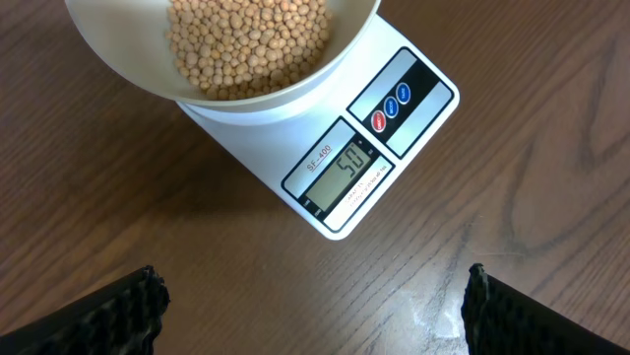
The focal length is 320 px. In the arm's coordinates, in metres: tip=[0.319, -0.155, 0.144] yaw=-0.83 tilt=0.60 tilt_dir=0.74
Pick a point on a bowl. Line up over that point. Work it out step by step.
Bowl: at (360, 29)
Going straight down, the gripper lands at: (316, 249)
Gap right in the image ≈ 0.022 m
Gap up in the image ≈ 0.117 m
Image right, in the arm's axes = (cos(yaw), sin(yaw)) = (cos(-0.83), sin(-0.83)) = (0.675, -0.738)
Image up, in the arm's axes = (-sin(yaw), cos(yaw)) = (0.738, 0.675)
Move = gap right × image right + gap up × image up = 0.022 × (0.675, -0.738) + 0.117 × (0.738, 0.675) = (0.101, 0.063) m
Target = tip + move = (0.319, -0.155) + (0.101, 0.063) = (0.420, -0.092) m
Distance to move = √(0.101² + 0.063²) = 0.119 m
Lined up before moving (within 0.02 m)? 0.119 ≥ 0.02, so no
